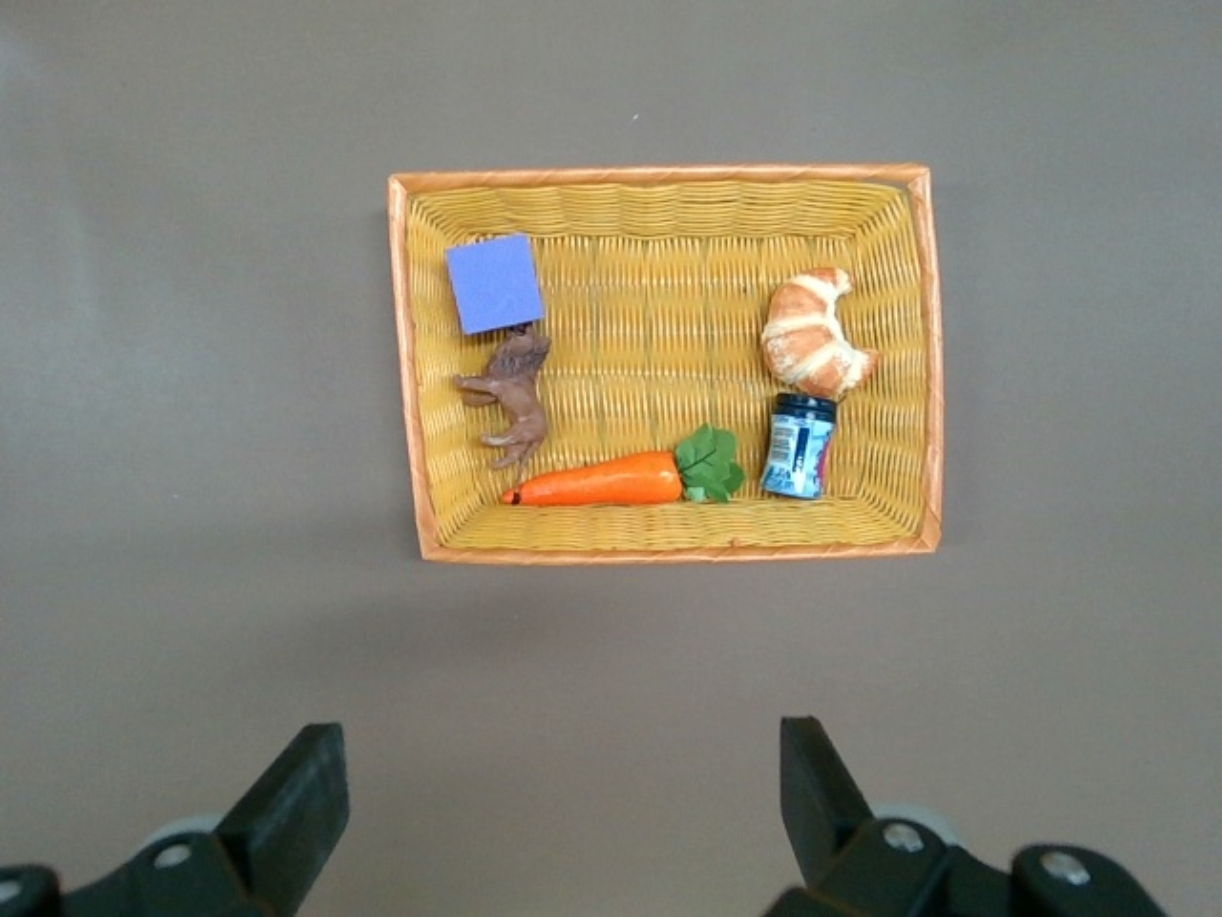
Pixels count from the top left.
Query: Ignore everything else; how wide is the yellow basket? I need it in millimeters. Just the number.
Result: 394
